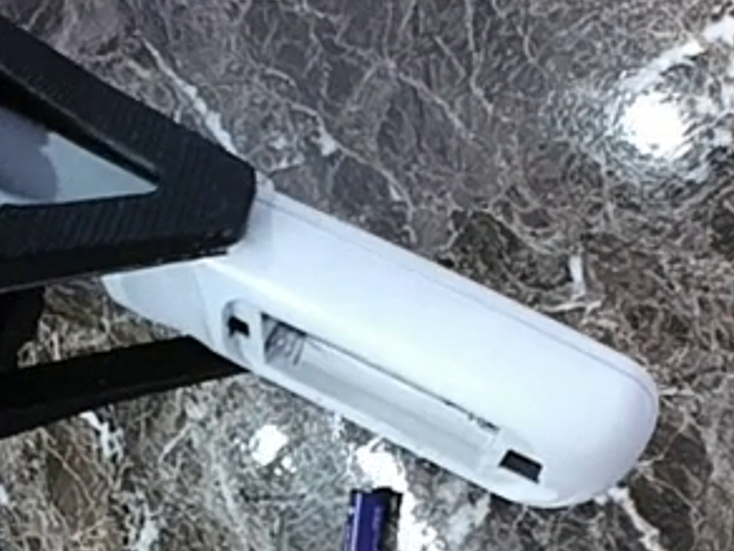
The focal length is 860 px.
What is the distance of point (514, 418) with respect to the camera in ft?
0.440

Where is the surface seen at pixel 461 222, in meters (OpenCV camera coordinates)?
(0.027, -0.015, 0.247)

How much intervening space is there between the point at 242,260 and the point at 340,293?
1.7cm

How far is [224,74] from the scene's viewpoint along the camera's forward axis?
0.307 metres

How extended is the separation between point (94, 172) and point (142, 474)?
0.582ft

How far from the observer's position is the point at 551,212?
233 mm

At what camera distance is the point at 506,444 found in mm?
143

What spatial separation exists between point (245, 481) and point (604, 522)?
0.118 metres

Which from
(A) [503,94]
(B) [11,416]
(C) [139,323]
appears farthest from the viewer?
(C) [139,323]

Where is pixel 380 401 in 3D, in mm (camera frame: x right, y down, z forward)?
(3, 23, 158)

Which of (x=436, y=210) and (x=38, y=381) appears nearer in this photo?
(x=38, y=381)

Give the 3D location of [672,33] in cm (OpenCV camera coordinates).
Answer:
(8.4, -6.8, 22.3)

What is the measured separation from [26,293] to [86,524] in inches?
5.74

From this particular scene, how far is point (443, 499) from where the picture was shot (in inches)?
9.16

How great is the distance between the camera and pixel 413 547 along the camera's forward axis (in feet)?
0.772

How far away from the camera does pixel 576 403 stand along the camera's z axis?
5.19 inches

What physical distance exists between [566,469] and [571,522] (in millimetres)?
86

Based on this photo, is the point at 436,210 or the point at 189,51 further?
the point at 189,51

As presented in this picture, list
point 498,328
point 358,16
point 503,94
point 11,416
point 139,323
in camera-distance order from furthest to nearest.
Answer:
point 139,323, point 358,16, point 503,94, point 11,416, point 498,328

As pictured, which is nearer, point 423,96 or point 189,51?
point 423,96

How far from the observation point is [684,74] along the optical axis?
0.219 meters

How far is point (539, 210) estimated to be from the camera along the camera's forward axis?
0.235 metres

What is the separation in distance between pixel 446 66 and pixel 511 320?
141 millimetres
